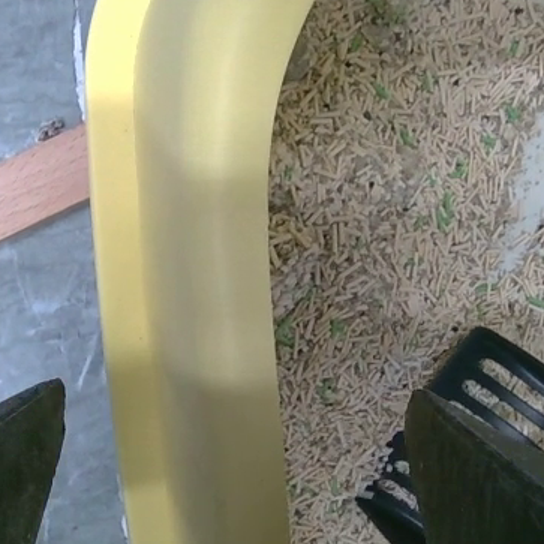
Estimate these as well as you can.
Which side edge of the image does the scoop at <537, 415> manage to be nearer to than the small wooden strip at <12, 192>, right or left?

Right

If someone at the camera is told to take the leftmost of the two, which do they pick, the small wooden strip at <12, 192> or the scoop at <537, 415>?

The small wooden strip

